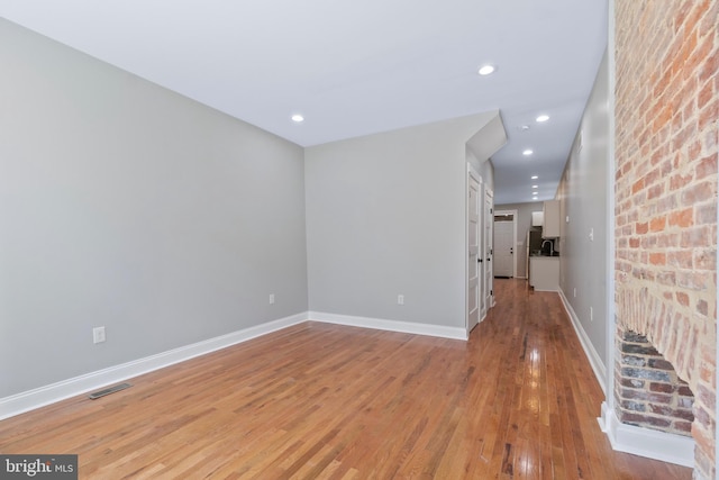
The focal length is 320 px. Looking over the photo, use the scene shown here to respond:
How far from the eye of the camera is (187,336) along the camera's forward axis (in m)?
3.12

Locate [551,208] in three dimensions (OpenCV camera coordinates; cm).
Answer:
(405, -67, 667)

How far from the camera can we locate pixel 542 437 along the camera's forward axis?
1819 mm

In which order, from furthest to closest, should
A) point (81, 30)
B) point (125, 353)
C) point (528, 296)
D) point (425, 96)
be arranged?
point (528, 296), point (425, 96), point (125, 353), point (81, 30)

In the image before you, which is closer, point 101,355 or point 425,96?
point 101,355

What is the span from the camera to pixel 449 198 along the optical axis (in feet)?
12.3

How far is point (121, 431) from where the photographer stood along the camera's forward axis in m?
1.93

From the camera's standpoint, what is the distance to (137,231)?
2740mm

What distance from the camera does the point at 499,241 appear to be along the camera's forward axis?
10.4 metres

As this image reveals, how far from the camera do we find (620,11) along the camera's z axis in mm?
1737

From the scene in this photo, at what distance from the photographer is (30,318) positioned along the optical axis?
2164 mm

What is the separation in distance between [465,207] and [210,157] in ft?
9.47

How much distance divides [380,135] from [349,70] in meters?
1.53

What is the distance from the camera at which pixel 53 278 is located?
7.42 feet

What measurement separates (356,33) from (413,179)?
202 centimetres

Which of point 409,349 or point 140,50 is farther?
point 409,349

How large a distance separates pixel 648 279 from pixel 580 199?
109 inches

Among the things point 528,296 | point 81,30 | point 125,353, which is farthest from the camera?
point 528,296

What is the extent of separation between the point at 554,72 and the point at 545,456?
9.38 ft

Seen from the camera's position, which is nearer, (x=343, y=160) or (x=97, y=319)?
(x=97, y=319)

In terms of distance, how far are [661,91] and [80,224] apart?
3.53 meters

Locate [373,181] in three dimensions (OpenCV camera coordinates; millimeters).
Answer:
(189, -787, 4246)

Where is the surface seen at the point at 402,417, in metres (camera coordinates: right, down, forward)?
(0.28, 1.16, 2.06)
